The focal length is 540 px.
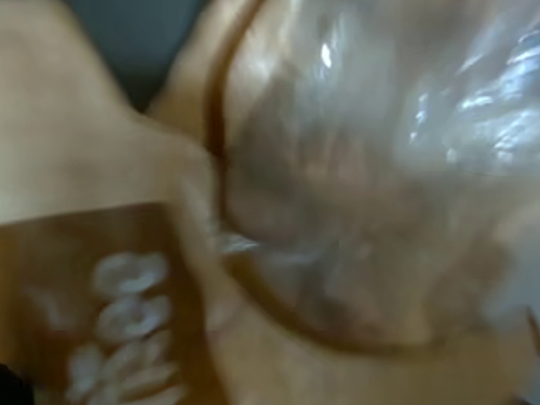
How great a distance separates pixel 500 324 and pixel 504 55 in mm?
64

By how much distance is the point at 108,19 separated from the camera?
124 mm

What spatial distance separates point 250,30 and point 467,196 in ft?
0.208

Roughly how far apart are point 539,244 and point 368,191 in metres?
0.043

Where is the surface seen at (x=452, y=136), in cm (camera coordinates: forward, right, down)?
(12.6, 4.1, -1.5)

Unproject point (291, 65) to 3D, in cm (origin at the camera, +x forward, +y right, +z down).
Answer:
(12.3, 0.5, -3.1)

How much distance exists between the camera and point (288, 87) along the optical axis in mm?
124

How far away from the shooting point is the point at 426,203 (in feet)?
0.424

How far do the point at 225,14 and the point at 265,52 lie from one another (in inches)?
0.48

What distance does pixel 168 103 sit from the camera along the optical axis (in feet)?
0.416

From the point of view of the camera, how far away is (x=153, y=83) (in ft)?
0.418

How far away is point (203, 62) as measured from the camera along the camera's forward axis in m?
0.123

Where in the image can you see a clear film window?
(250, 221)

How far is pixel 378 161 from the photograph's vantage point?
0.127 m

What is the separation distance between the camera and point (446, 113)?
0.125 metres
